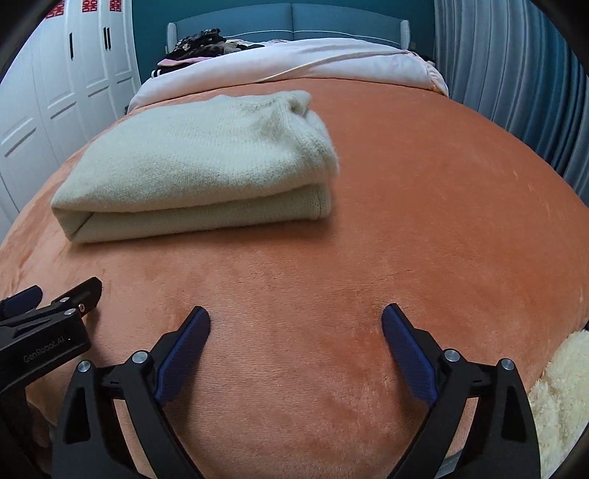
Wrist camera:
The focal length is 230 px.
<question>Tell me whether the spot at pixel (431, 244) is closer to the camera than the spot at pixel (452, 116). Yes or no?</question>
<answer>yes</answer>
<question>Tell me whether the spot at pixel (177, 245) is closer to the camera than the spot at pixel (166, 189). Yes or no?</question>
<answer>no</answer>
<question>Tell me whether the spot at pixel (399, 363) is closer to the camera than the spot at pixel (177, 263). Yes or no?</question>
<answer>yes</answer>
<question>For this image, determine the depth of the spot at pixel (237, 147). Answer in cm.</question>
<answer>approximately 13.1 centimetres</answer>
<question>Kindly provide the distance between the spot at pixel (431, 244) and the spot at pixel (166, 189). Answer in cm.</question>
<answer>approximately 17.5 centimetres</answer>
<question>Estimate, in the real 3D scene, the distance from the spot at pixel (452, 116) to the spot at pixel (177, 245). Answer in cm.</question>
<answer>approximately 71.9 centimetres</answer>
